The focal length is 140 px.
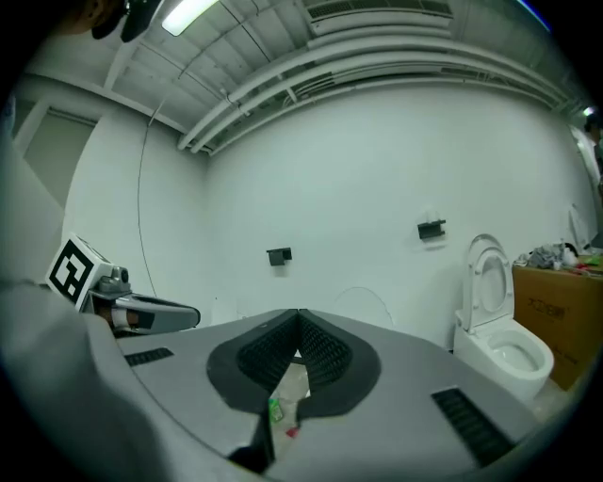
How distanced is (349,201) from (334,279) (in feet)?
1.92

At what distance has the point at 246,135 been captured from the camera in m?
1.50

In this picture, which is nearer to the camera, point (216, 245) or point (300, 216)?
point (300, 216)

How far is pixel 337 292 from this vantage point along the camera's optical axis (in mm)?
1011

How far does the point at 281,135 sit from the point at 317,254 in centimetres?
127.2

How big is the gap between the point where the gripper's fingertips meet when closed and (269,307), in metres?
1.30

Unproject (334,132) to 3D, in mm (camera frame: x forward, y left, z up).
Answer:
(1074, -289, 951)

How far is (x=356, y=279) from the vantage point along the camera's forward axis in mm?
966

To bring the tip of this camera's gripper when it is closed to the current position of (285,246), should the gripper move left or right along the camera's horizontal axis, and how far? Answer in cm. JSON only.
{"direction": "left", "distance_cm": 13.2}

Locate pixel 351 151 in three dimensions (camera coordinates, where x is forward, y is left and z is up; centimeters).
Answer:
(101.3, -40.9, 71.7)

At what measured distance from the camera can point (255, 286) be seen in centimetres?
130.4

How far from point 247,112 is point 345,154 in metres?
1.19

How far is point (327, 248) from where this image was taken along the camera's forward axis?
41.68 inches

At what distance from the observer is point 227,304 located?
3.453 ft

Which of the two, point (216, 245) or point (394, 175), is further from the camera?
point (216, 245)

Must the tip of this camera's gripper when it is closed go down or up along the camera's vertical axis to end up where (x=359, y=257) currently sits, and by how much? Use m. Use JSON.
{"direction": "down", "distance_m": 0.077}

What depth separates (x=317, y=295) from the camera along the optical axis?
1069 millimetres

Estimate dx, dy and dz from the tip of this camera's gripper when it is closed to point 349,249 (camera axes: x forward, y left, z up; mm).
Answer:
(890, -351, -18)

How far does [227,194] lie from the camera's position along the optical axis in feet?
5.01

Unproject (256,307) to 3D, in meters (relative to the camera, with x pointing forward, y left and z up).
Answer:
(1.294, 0.441, -0.674)

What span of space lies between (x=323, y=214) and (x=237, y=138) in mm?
1592

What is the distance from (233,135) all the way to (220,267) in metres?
1.84

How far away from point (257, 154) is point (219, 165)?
0.71m

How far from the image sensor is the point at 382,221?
91.5cm

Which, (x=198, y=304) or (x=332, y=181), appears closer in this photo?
(x=332, y=181)
